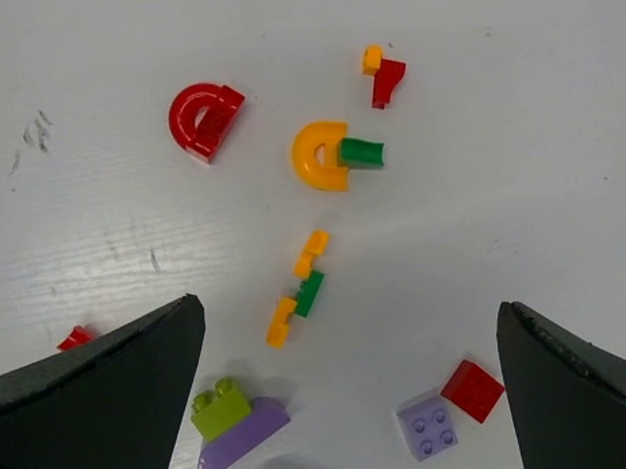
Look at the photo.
<question>If the green brick at (217, 411) must leave the photo by the nearest side, which way does it travel, left or right?
1. right
2. left</question>
<answer>2</answer>
<question>Is a leftward sweep from the image centre the one that risks meeting the green brick at (217, 411)?
1. yes
2. no</question>
<answer>1</answer>
